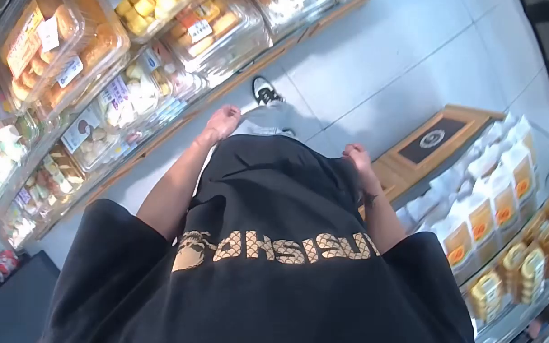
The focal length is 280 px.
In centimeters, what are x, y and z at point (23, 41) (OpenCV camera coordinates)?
(-32.8, -16.5, 22.2)

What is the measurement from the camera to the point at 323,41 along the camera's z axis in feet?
3.889

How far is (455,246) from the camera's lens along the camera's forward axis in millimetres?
694

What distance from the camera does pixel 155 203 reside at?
1.231 ft

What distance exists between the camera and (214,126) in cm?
53.8

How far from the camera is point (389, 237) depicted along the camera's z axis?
45.8 cm

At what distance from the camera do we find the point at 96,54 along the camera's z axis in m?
0.305

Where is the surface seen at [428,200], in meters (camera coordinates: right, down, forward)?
(0.508, 0.102, 0.819)

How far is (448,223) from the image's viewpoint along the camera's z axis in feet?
2.255

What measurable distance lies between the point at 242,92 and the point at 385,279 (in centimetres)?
113.0

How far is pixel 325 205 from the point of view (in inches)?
13.59

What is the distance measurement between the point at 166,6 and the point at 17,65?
9.58 inches

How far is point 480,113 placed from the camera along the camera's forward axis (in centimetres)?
96.8

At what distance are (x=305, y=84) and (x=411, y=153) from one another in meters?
0.595

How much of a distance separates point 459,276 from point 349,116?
906mm

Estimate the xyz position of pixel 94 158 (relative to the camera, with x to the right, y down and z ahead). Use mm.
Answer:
(-464, -27, 613)

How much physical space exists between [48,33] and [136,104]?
0.941ft
